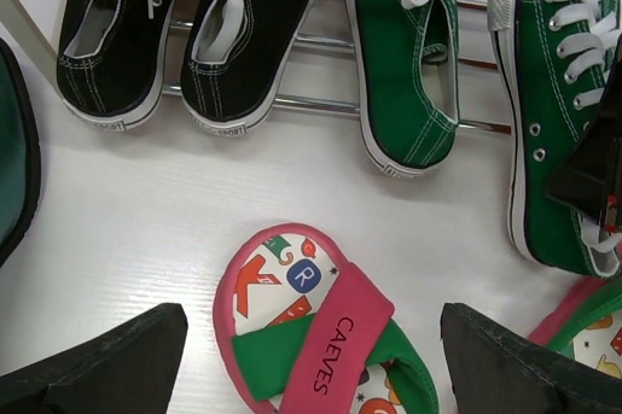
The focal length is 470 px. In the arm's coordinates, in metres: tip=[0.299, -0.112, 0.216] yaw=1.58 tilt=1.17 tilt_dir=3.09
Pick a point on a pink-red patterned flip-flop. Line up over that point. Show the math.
Pink-red patterned flip-flop: at (320, 360)
Where the gripper would land: (289, 353)
Offset right in the picture ≈ 0.017 m
Offset up in the picture ≈ -0.005 m
Picture right, in the arm's axes = (cos(yaw), sin(yaw)) = (cos(1.58), sin(1.58)) = (-0.009, 1.000)
Picture up, in the arm's axes = (-sin(yaw), cos(yaw)) = (-1.000, -0.009)
Move = offset right × picture right + offset up × picture up = 0.017 × (-0.009, 1.000) + (-0.005) × (-1.000, -0.009) = (0.005, 0.017) m
Target = tip + move = (0.299, -0.112) + (0.005, 0.017) = (0.304, -0.095) m
Length of the move = √(0.005² + 0.017²) = 0.018 m
Lined up before moving (within 0.02 m)? 0.018 < 0.02, so yes
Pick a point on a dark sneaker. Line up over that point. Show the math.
Dark sneaker: at (118, 4)
Where the gripper would land: (289, 353)
Offset right in the picture ≈ -0.110 m
Offset up in the picture ≈ 0.206 m
Picture right, in the arm's axes = (cos(yaw), sin(yaw)) = (cos(1.58), sin(1.58)) = (-0.009, 1.000)
Picture up, in the arm's axes = (-sin(yaw), cos(yaw)) = (-1.000, -0.009)
Move = offset right × picture right + offset up × picture up = -0.110 × (-0.009, 1.000) + 0.206 × (-1.000, -0.009) = (-0.205, -0.112) m
Target = tip + move = (0.299, -0.112) + (-0.205, -0.112) = (0.094, -0.224) m
Length of the move = √((-0.205)² + (-0.112)²) = 0.234 m
Lined up before moving (within 0.02 m)? 0.234 ≥ 0.02, so no
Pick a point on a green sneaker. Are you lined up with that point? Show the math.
Green sneaker: at (553, 13)
Where the gripper would land: (289, 353)
Offset right in the picture ≈ 0.159 m
Offset up in the picture ≈ 0.206 m
Picture right, in the arm's axes = (cos(yaw), sin(yaw)) = (cos(1.58), sin(1.58)) = (-0.009, 1.000)
Picture up, in the arm's axes = (-sin(yaw), cos(yaw)) = (-1.000, -0.009)
Move = offset right × picture right + offset up × picture up = 0.159 × (-0.009, 1.000) + 0.206 × (-1.000, -0.009) = (-0.207, 0.157) m
Target = tip + move = (0.299, -0.112) + (-0.207, 0.157) = (0.092, 0.045) m
Length of the move = √((-0.207)² + 0.157²) = 0.260 m
Lined up (within 0.02 m)? 0.260 ≥ 0.02, so no
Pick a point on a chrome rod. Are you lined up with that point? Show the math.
Chrome rod: at (285, 103)
Where the gripper would land: (289, 353)
Offset right in the picture ≈ -0.005 m
Offset up in the picture ≈ 0.208 m
Picture right, in the arm's axes = (cos(yaw), sin(yaw)) = (cos(1.58), sin(1.58)) = (-0.009, 1.000)
Picture up, in the arm's axes = (-sin(yaw), cos(yaw)) = (-1.000, -0.009)
Move = offset right × picture right + offset up × picture up = -0.005 × (-0.009, 1.000) + 0.208 × (-1.000, -0.009) = (-0.208, -0.007) m
Target = tip + move = (0.299, -0.112) + (-0.208, -0.007) = (0.091, -0.119) m
Length of the move = √((-0.208)² + (-0.007)²) = 0.208 m
Lined up (within 0.02 m)? 0.208 ≥ 0.02, so no
